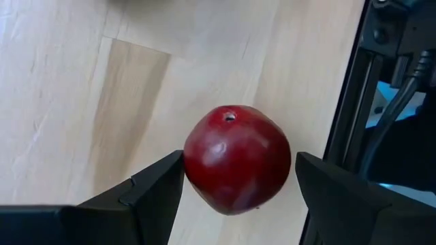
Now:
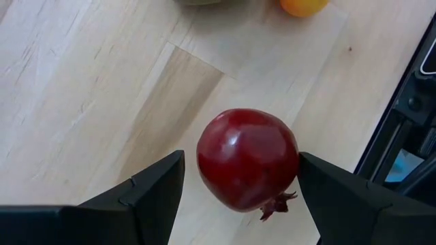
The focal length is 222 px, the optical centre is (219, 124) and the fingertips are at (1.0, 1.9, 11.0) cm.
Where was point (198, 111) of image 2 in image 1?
[155, 100]
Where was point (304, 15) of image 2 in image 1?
out of view
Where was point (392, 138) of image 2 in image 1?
[366, 78]
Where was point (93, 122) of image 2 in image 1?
[51, 138]
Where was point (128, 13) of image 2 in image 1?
[51, 17]
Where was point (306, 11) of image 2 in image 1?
out of view
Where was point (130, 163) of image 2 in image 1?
[101, 170]
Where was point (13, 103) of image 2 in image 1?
out of view
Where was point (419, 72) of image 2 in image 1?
[376, 1]
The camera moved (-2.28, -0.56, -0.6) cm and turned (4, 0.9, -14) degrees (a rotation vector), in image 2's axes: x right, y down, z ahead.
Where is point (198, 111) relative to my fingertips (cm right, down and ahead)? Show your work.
Same point in image 1: (155, 100)
Lens distortion: small
With the camera's turn undone = (155, 100) rotated by (-4, -0.9, 14) degrees = (158, 100)
Disparity in x = 158 − 198 = -40 px
Pixels from centre = 158 − 219 = -61 px
Depth = (focal length × move right − pixels from centre × move ahead) ÷ disparity = (222 × (-2.28) − (-61) × (-0.6)) ÷ (-40) = (-506.16 − 36.6) ÷ (-40) = -542.76 ÷ (-40) = 13.6 cm
Right of the camera = (x − centre x) × depth ÷ focal length = (198 − 219) × 13.6 ÷ 222 = -1.3 cm
Down from the camera = (y − centre y) × depth ÷ focal length = (111 − 124) × 13.6 ÷ 222 = -0.8 cm
From the fingertips = (right, down, depth) − fingertips = (-1.3, -0.8, 13.6) − (1.0, 1.9, 11.0) = (-2.3, -2.7, 2.6) cm
If I closed now, would that point be between the fingertips? no
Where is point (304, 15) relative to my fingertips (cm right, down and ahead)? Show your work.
Same point in image 1: out of view, so can't triangulate
Depth by eye ≈ 12.1 cm
Right of the camera = (x − centre x) × depth ÷ focal length = (304 − 219) × 12.1 ÷ 222 = 4.6 cm
Down from the camera = (y − centre y) × depth ÷ focal length = (15 − 124) × 12.1 ÷ 222 = -5.9 cm
From the fingertips = (right, down, depth) − fingertips = (4.6, -5.9, 12.1) − (1.0, 1.9, 11.0) = (3.6, -7.8, 1.1) cm
If I closed now, would that point be between the fingertips? no
